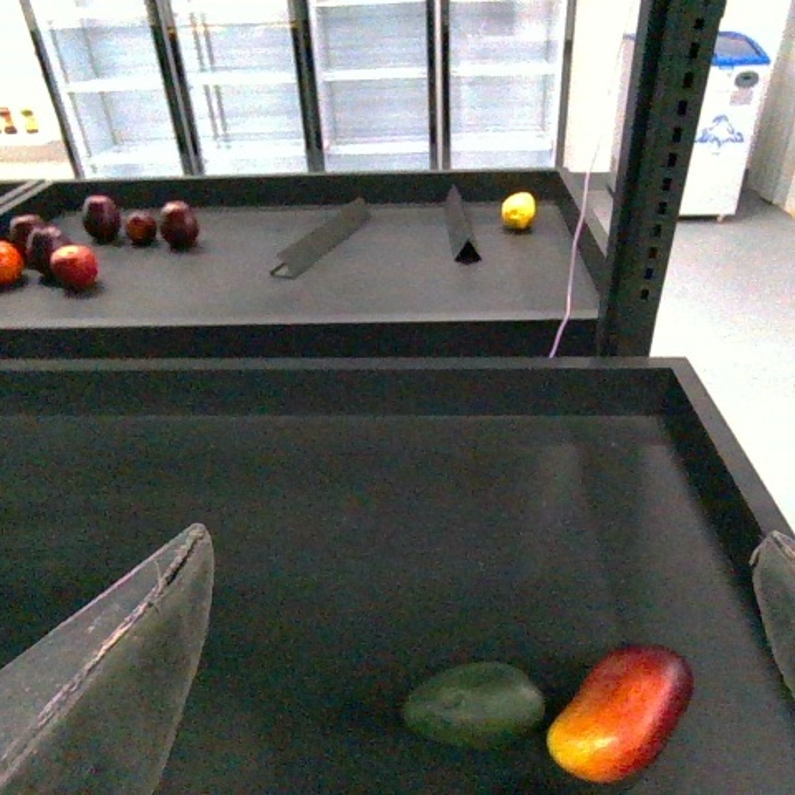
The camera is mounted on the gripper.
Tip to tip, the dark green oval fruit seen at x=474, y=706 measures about 10.1 centimeters.
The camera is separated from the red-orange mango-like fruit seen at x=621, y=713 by 44.2 centimeters.
